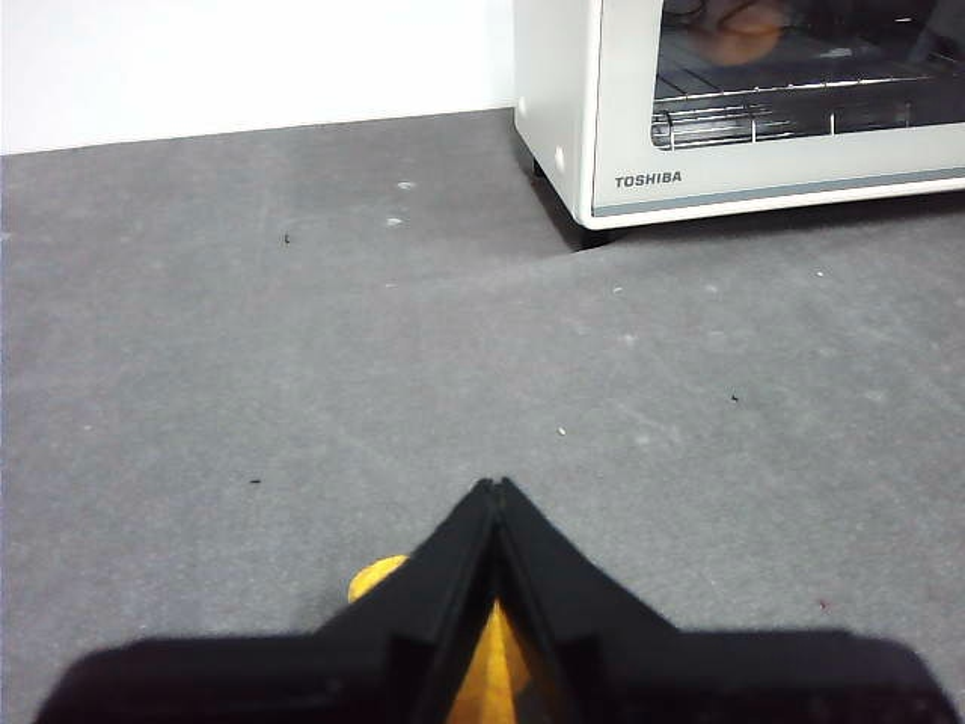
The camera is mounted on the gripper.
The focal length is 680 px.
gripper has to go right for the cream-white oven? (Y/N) Y
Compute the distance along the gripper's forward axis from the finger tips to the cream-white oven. 0.306 m
